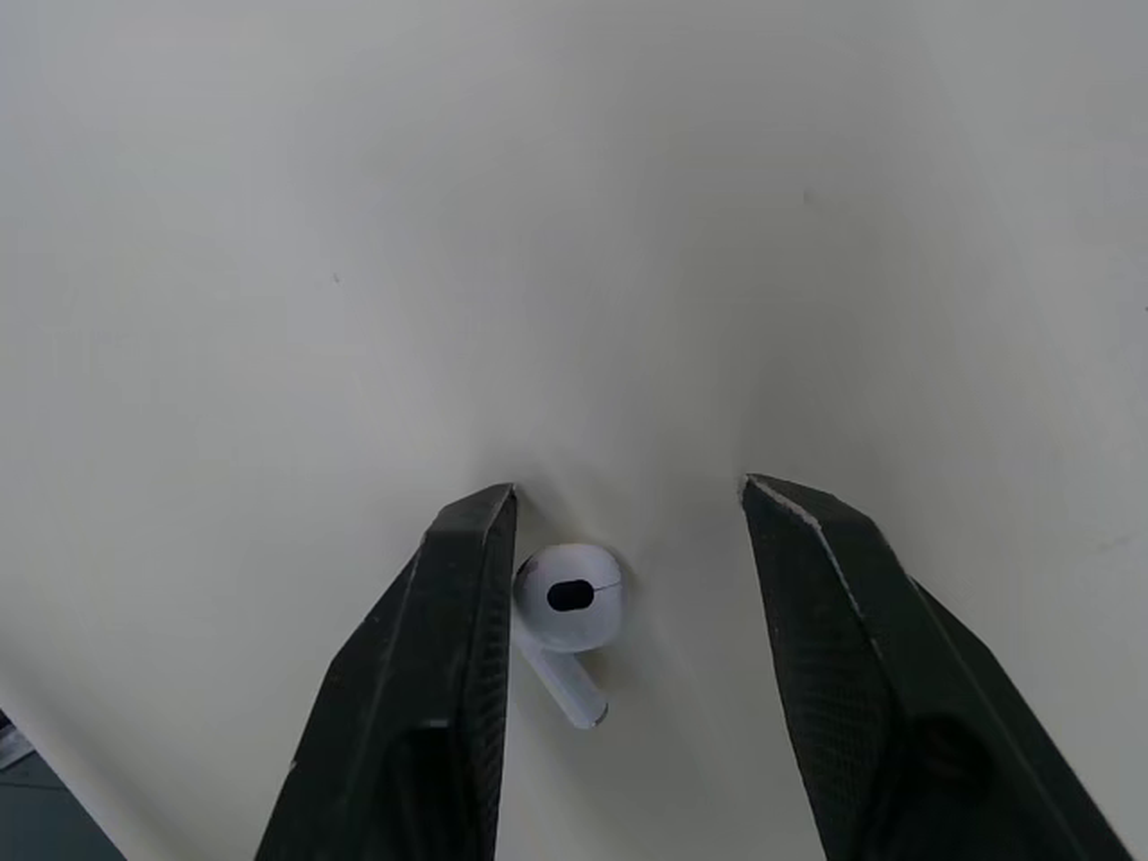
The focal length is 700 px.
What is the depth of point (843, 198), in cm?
9.5
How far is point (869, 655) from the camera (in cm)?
6.3
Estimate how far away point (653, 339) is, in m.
0.10
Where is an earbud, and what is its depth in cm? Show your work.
Position in the image: (567, 587)
Opposite edges: (563, 710), (570, 543)
Apparent size = √((570 - 563)² + (710 - 543)²) = 167 px
Physical size ≈ 2.7 cm
Distance from the camera = focal length × physical size / apparent size = 700 × 2.7 / 167 = 11.3 cm
